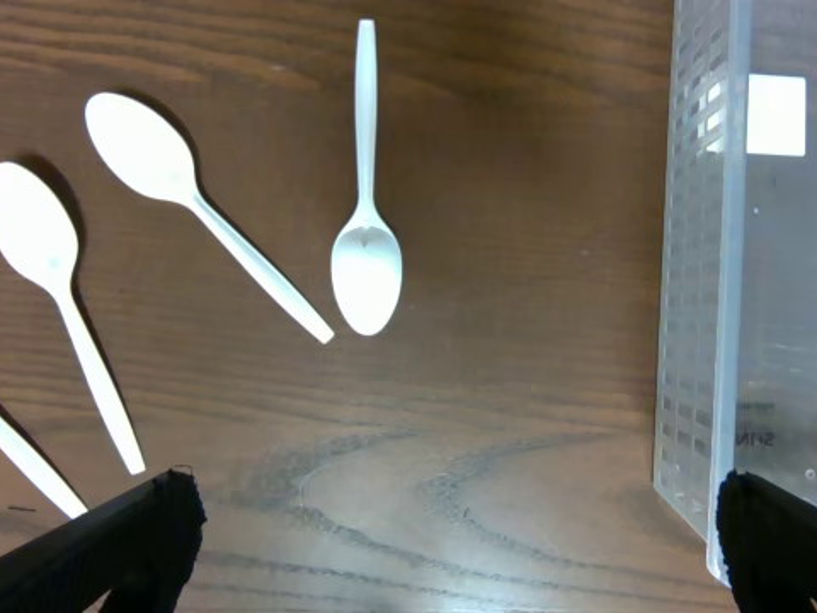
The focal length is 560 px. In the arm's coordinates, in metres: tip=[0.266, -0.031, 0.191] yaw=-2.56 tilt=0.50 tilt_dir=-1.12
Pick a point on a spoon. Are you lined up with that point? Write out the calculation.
Spoon: pixel (145, 152)
Spot straight below the gripper: (423, 386)
Error right in the picture ≈ -0.147 m
Error up in the picture ≈ 0.122 m
Picture right, in the arm's axes = (cos(yaw), sin(yaw)) = (cos(-2.56), sin(-2.56)) = (-0.836, -0.549)
Picture up, in the arm's axes = (-sin(yaw), cos(yaw)) = (0.549, -0.836)
Move = error right × picture right + error up × picture up = -0.147 × (-0.836, -0.549) + 0.122 × (0.549, -0.836) = (0.190, -0.021) m
Goal = tip + move = (0.266, -0.031) + (0.190, -0.021) = (0.456, -0.052) m
Distance to move = √(0.190² + (-0.021)²) = 0.191 m
Lined up (within 0.02 m)? 0.191 ≥ 0.02, so no
